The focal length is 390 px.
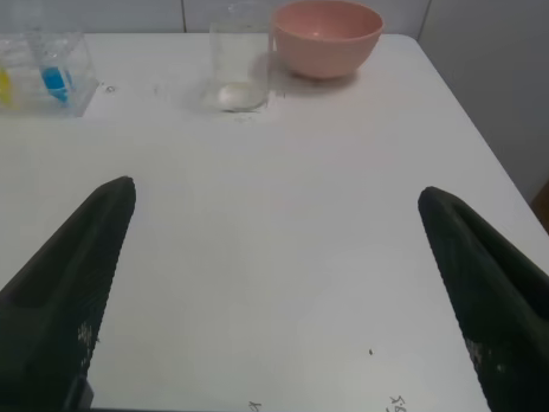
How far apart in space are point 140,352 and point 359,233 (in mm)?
208

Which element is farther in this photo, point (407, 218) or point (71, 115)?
point (71, 115)

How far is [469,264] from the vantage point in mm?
93

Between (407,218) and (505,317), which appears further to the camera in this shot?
(407,218)

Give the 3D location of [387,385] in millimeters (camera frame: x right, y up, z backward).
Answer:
(75, -120, -261)

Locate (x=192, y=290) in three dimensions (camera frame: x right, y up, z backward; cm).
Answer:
(-6.6, -6.8, -30.3)

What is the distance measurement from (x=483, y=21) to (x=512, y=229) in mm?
456

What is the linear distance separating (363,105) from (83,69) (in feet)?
1.201

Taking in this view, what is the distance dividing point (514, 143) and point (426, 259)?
0.658 meters

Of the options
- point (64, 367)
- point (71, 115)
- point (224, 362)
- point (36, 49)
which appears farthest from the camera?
point (71, 115)

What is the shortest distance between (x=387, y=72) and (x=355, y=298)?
0.388 meters

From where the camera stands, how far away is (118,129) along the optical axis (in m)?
0.448

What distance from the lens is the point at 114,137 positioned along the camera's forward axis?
0.436 m

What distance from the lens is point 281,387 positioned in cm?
25.6

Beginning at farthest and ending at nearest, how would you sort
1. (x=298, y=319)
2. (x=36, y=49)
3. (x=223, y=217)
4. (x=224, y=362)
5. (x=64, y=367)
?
1. (x=36, y=49)
2. (x=223, y=217)
3. (x=298, y=319)
4. (x=224, y=362)
5. (x=64, y=367)

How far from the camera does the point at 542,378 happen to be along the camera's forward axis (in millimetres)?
70

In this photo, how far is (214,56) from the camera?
0.460 m

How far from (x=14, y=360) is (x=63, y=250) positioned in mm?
27

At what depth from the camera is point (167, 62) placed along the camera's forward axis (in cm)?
57.1

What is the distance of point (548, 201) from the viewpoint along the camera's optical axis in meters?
0.960

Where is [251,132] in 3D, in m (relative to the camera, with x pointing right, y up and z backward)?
(-0.028, 0.087, -0.454)

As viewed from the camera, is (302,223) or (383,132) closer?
(302,223)

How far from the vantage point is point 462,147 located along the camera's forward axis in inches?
17.74
